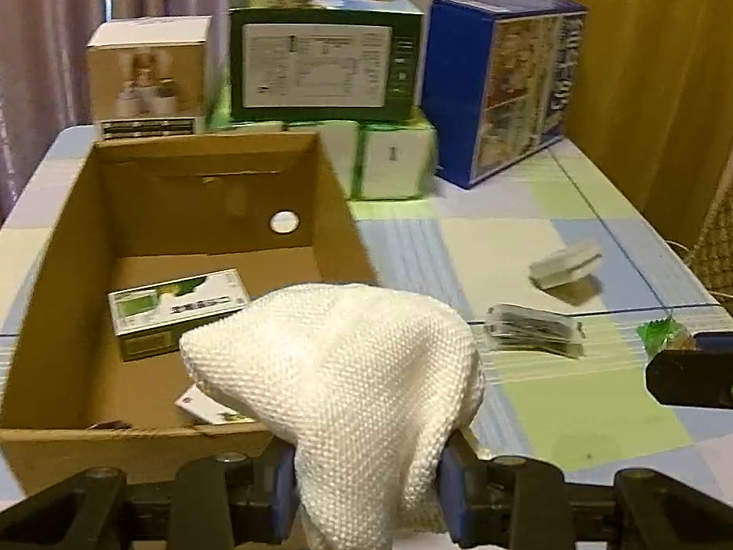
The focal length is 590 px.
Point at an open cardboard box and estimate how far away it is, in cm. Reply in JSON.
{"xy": [137, 453], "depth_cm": 25.3}
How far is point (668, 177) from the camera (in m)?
1.08
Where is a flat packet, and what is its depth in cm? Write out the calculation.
Position in the image: (535, 331)
Endpoints: (483, 324), (582, 336)
Apparent span = √((582 - 483)² + (336 - 324)²) = 100 px
Real span ≈ 9.2 cm
Depth = focal length × real span / apparent span = 590 × 9.2 / 100 = 54.3 cm
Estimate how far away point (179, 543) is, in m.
0.07
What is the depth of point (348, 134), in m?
0.64
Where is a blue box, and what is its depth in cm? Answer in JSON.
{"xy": [504, 86], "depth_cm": 68.7}
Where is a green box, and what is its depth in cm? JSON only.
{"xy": [322, 47], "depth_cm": 57.5}
